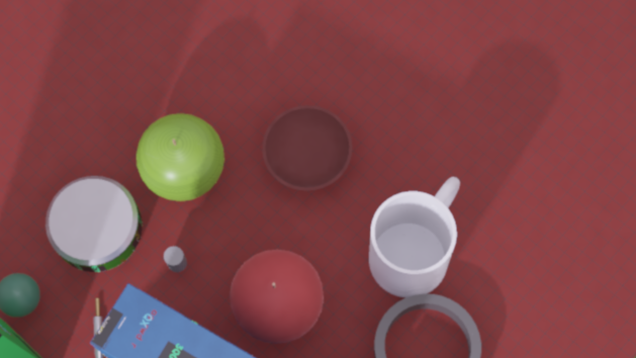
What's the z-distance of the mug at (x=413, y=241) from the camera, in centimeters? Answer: 113.1 cm.
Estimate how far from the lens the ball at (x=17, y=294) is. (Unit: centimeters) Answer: 108.8 cm.
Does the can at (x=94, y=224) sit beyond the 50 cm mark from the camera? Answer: Yes.
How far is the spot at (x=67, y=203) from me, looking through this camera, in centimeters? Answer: 111.7 cm.
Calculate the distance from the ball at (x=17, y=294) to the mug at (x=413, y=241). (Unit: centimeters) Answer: 36.1 cm.
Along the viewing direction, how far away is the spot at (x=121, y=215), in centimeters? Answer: 111.2 cm.
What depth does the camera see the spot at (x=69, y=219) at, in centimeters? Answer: 111.2 cm.
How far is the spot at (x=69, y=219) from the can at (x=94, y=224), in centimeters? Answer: 2.4 cm.
